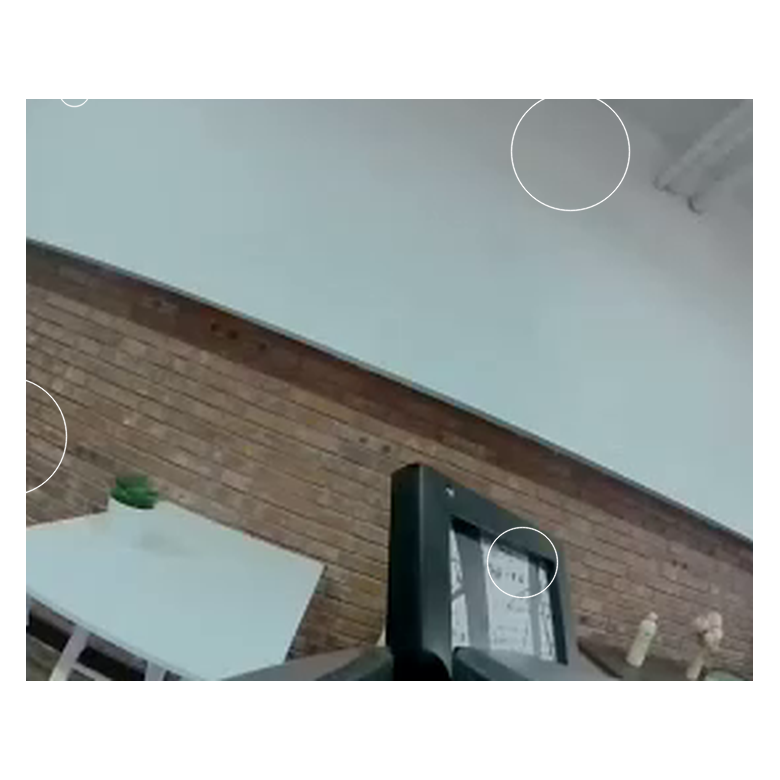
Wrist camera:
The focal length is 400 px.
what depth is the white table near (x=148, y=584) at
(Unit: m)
approximately 0.7 meters

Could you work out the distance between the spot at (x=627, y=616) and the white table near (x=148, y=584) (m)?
approximately 1.7 meters

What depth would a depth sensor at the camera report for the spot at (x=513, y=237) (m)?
approximately 1.4 meters

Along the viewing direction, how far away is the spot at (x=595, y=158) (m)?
approximately 1.5 meters

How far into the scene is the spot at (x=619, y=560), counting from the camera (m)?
approximately 1.4 meters

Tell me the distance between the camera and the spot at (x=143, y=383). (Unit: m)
approximately 1.3 meters

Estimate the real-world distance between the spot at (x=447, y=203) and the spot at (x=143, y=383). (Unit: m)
approximately 1.2 meters

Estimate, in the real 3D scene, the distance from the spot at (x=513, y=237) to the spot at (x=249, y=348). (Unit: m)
approximately 1.0 meters

